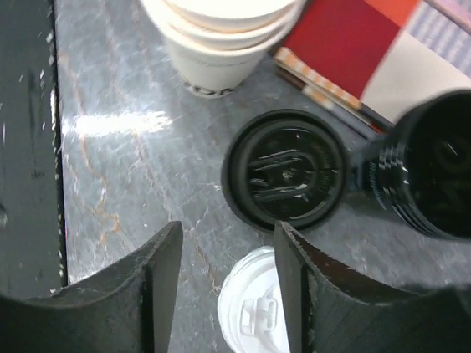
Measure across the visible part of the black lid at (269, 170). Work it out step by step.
Physical span ≈ 8.5 cm
Edge pixels: (222, 170), (348, 170)
Apparent span = 348 - 222 = 126 px
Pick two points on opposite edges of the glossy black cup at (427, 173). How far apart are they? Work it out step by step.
Physical span ≈ 7.7 cm
Edge pixels: (427, 101), (427, 234)
Apparent span = 234 - 101 = 133 px
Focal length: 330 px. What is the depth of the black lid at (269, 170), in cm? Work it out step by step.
Depth = focal length · physical span / apparent span = 330 · 8.5 / 126 = 22.3 cm
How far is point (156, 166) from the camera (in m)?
0.273
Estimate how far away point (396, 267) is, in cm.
29.4
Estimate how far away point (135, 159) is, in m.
0.271
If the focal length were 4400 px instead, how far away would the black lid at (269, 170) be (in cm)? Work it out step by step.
Depth = focal length · physical span / apparent span = 4400 · 8.5 / 126 = 296.8 cm
